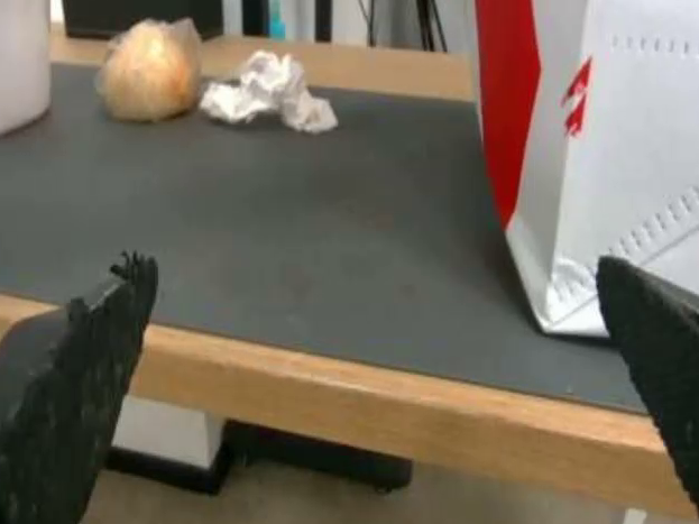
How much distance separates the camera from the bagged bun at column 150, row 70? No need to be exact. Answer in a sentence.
Seen from the camera, the bagged bun at column 150, row 70 lies at a depth of 470 mm.

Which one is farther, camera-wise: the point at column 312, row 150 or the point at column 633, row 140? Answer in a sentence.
In this photo, of the point at column 312, row 150 and the point at column 633, row 140, the more distant one is the point at column 312, row 150.

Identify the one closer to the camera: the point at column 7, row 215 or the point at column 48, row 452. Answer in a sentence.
In the comparison between the point at column 7, row 215 and the point at column 48, row 452, the closer to the camera is the point at column 48, row 452.

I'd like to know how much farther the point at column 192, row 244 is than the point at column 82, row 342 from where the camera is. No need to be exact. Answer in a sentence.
The point at column 192, row 244 is more remote from the camera than the point at column 82, row 342 by 225 mm.

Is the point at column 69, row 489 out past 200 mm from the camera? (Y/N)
N

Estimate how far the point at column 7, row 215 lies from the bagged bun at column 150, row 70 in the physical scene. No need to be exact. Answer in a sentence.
Measured point to point, the bagged bun at column 150, row 70 and the point at column 7, row 215 are 171 mm apart.

